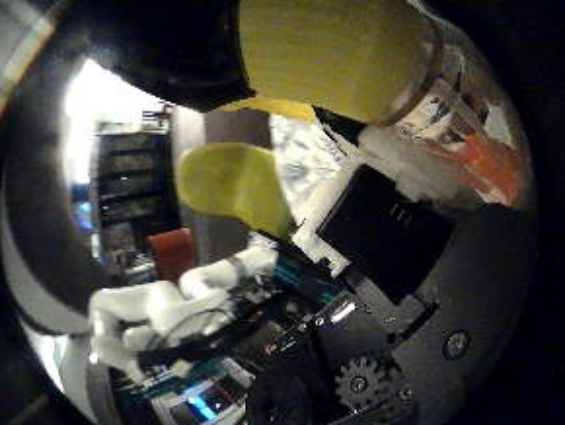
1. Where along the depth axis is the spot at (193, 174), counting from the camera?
In camera coordinates, the spot at (193, 174) has a depth of 0.725 meters.
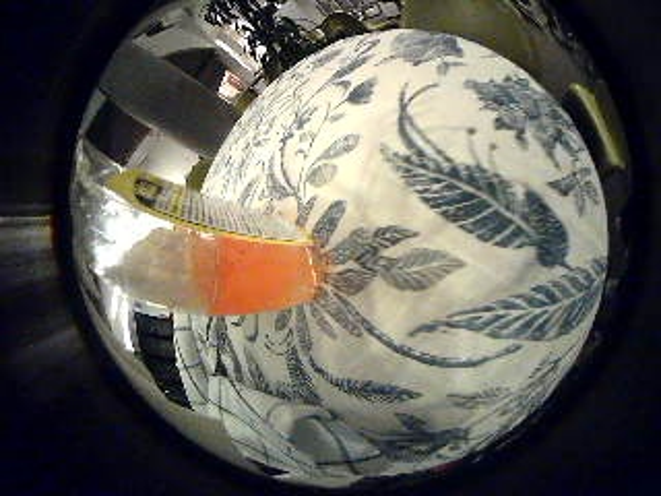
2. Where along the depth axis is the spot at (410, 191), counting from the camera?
In camera coordinates, the spot at (410, 191) has a depth of 0.073 meters.
